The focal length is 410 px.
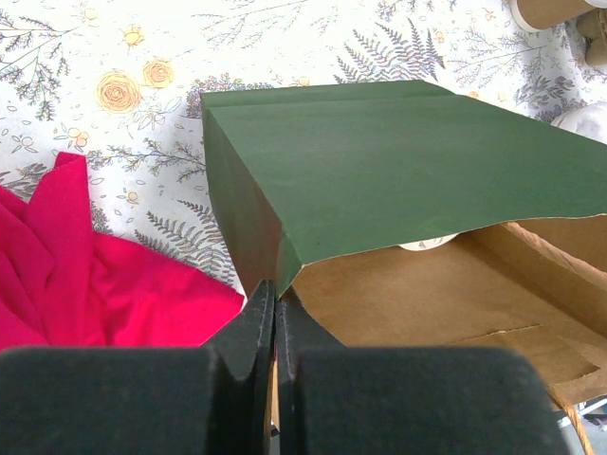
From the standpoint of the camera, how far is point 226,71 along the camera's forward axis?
0.388 meters

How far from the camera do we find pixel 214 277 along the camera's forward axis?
377 mm

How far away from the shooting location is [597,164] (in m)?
0.205

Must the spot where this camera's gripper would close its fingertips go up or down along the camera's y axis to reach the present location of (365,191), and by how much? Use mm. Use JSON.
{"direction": "up", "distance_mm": 35}

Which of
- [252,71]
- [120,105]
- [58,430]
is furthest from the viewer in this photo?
[252,71]

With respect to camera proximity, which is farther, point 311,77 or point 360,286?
point 311,77

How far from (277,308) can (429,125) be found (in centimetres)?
18.5

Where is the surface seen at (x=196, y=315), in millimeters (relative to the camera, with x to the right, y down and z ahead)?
(-95, 78, 357)

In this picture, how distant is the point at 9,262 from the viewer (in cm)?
29.3

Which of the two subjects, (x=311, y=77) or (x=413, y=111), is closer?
(x=413, y=111)

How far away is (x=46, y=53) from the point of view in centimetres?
33.5

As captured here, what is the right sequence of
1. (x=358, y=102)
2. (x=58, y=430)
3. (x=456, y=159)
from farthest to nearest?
(x=358, y=102) > (x=456, y=159) > (x=58, y=430)

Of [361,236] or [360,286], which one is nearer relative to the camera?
[361,236]

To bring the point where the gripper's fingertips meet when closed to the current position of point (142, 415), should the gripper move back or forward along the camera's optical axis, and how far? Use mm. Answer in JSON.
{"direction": "back", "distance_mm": 119}

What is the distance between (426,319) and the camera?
25.2cm

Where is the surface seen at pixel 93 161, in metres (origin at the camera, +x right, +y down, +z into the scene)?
(-0.183, -0.057, 0.344)

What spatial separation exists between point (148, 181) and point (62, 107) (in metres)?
0.094

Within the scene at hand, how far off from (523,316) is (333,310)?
12.0cm

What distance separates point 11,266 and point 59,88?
0.511ft

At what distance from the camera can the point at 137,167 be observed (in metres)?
0.357

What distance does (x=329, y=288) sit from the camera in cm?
27.9

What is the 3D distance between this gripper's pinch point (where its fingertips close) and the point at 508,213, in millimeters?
88

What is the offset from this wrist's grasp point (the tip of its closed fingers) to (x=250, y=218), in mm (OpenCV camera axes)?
(-14, -24, 33)

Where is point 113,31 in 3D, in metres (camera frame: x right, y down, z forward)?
(-0.170, -0.175, 0.354)

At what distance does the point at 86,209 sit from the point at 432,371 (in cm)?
35.3

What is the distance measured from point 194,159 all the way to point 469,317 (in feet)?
0.865

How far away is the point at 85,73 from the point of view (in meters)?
0.345
